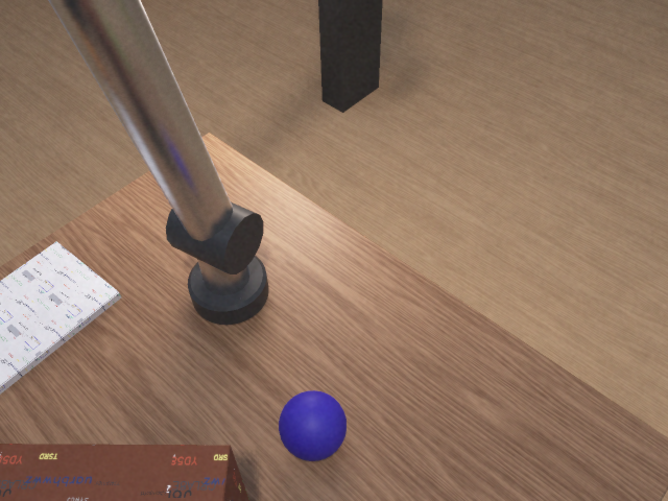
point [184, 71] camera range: 2320 millimetres
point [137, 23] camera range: 435 millimetres
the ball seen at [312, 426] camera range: 597 millimetres
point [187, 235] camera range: 658 millimetres
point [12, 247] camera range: 1802 millimetres
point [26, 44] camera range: 2449 millimetres
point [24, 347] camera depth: 719 millimetres
